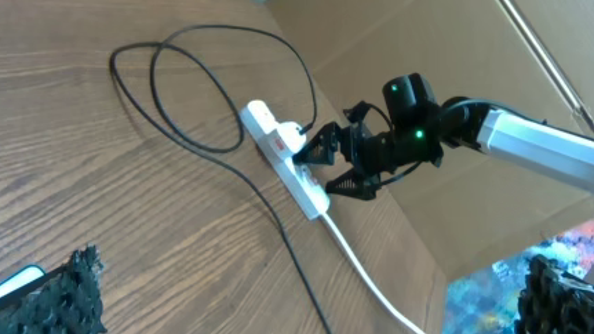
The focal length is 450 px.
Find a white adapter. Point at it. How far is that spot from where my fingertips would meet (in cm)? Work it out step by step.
Where the fingertips would meet: at (312, 284), depth ≈ 9.5 cm
White adapter: at (280, 140), depth ≈ 66.8 cm
Forward = object depth - fingertip depth = 66.8 - 9.5 = 57.3 cm
Right of the fingertips ≈ -5.3 cm
Down from the fingertips ≈ -1.2 cm
Straight-line distance = √(forward² + right² + down²) = √(57.3² + (-5.3)² + (-1.2)²) = 57.6 cm
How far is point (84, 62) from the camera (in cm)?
49.6
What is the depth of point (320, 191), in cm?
72.6
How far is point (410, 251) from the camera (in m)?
0.962
